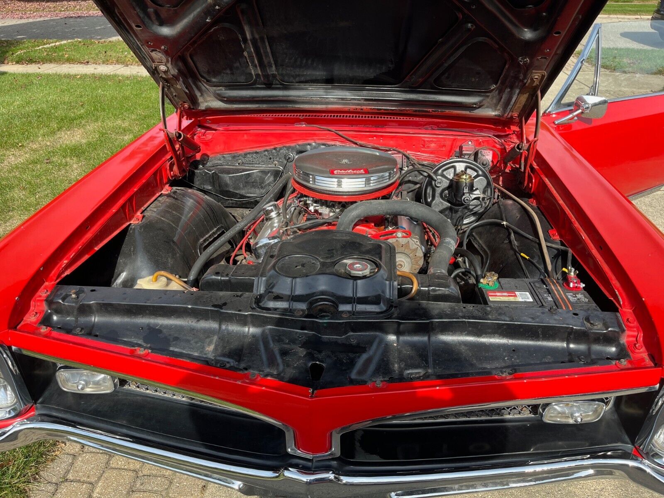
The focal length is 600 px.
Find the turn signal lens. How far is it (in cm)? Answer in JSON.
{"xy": [574, 412], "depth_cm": 145.5}
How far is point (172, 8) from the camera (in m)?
1.828
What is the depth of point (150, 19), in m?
1.846
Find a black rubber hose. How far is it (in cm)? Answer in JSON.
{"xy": [411, 212], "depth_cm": 181.3}
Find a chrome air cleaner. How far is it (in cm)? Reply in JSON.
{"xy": [345, 173], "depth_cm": 189.1}
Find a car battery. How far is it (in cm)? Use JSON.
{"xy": [536, 294], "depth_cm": 156.3}
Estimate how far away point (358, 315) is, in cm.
143.0
